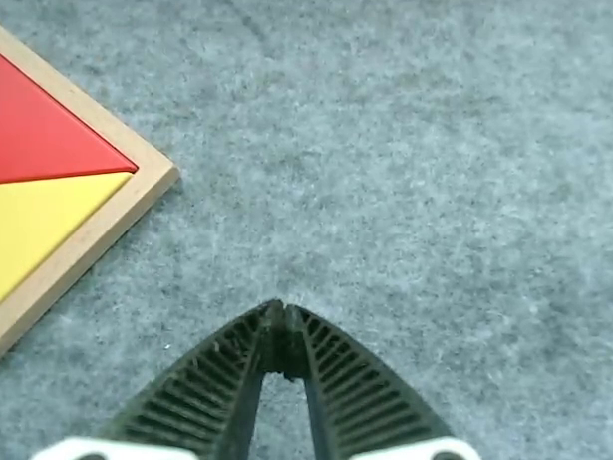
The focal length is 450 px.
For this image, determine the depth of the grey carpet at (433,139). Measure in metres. Approximately 0.172 metres
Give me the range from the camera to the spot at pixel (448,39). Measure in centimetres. Approximately 18.8 centimetres
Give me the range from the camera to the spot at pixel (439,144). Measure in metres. Approximately 0.171 metres
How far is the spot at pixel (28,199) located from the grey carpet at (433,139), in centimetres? Approximately 15.1 centimetres
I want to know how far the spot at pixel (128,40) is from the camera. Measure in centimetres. Approximately 19.8 centimetres
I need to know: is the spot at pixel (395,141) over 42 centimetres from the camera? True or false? False
